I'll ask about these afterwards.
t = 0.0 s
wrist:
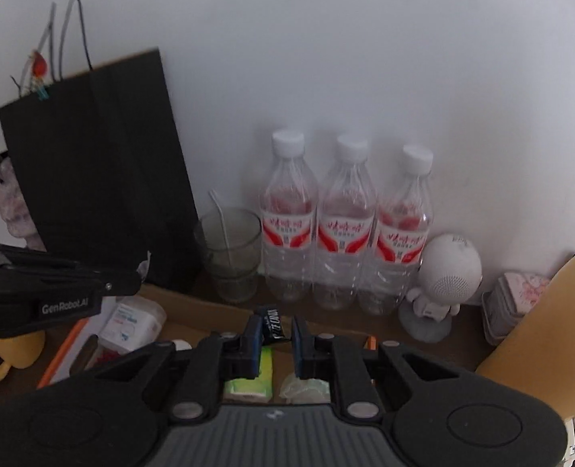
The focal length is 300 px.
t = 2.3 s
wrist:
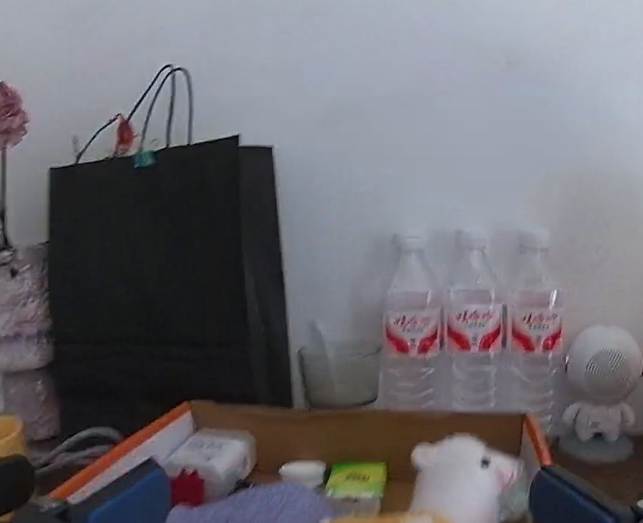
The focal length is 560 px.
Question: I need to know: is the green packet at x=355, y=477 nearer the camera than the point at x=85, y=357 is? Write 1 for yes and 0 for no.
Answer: 1

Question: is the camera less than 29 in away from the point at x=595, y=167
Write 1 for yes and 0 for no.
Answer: 1

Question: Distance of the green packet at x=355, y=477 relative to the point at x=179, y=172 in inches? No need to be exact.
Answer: 13 in

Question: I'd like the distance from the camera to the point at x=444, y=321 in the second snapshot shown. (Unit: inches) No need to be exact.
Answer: 22 in

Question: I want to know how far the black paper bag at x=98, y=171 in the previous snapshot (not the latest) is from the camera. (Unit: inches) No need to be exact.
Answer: 10 in

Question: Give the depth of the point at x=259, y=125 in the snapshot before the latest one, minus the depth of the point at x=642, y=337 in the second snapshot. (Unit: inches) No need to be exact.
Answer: -9 in

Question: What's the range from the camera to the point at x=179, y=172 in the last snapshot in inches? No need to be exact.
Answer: 21 in

